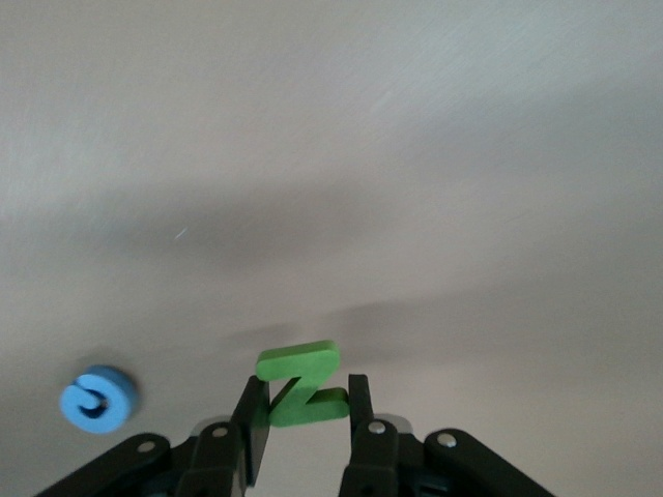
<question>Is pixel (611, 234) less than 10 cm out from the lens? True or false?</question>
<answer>False.</answer>
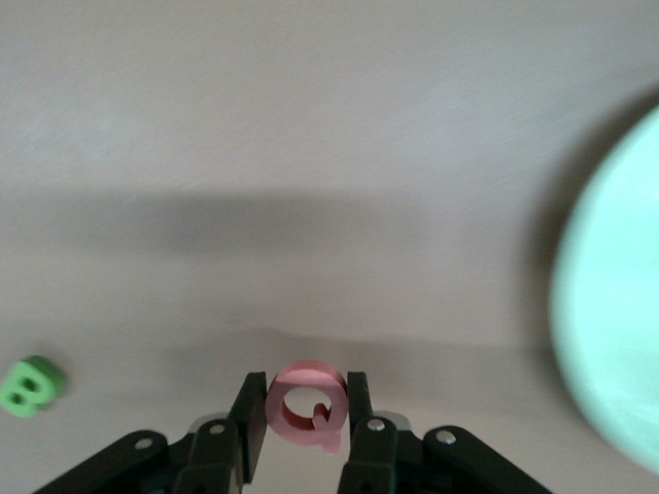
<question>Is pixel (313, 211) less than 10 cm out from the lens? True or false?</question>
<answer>False.</answer>
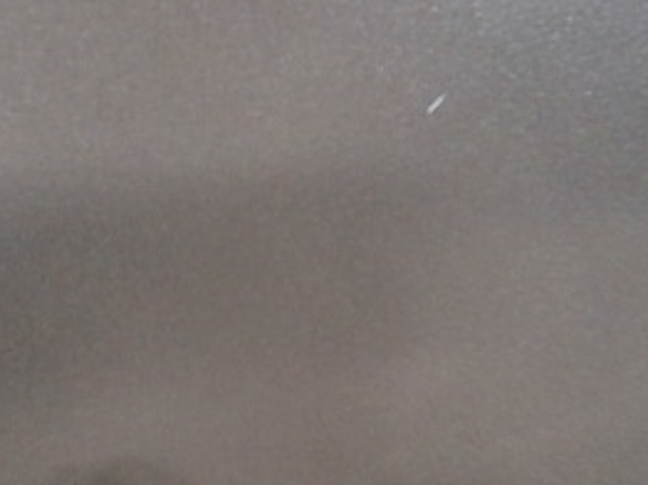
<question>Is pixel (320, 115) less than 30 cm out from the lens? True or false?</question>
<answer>True.</answer>
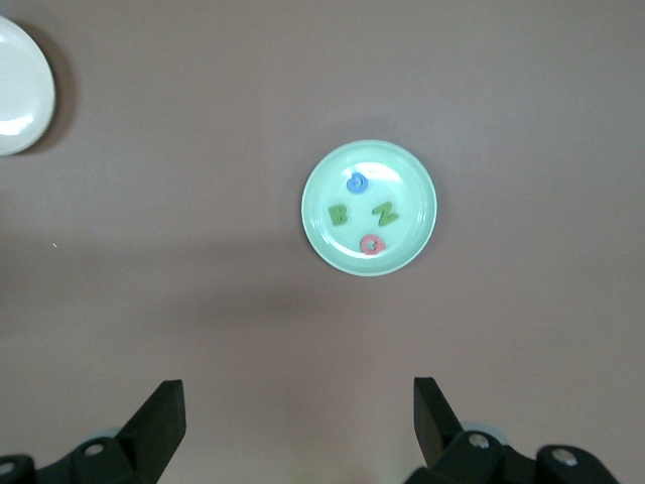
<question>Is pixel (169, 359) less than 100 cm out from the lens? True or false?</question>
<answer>True.</answer>
